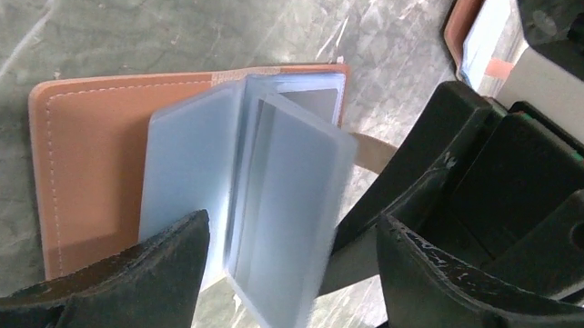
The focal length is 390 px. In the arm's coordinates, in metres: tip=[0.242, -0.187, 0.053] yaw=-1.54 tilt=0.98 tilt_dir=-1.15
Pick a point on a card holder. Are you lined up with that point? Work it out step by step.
Card holder: pixel (250, 154)
Where the gripper would land if lowered vertically: (270, 209)
Error right in the image ≈ 0.002 m
Error up in the image ≈ 0.021 m
Image right, in the arm's axes = (cos(yaw), sin(yaw)) = (cos(-1.54), sin(-1.54)) = (0.031, -1.000)
Image up, in the arm's axes = (-sin(yaw), cos(yaw)) = (1.000, 0.031)
Move = error right × image right + error up × image up = 0.002 × (0.031, -1.000) + 0.021 × (1.000, 0.031) = (0.021, -0.001) m
Goal = tip + move = (0.242, -0.187) + (0.021, -0.001) = (0.263, -0.188) m
Distance to move = √(0.021² + (-0.001)²) = 0.021 m
Lined up (within 0.02 m)? 0.021 ≥ 0.02, so no
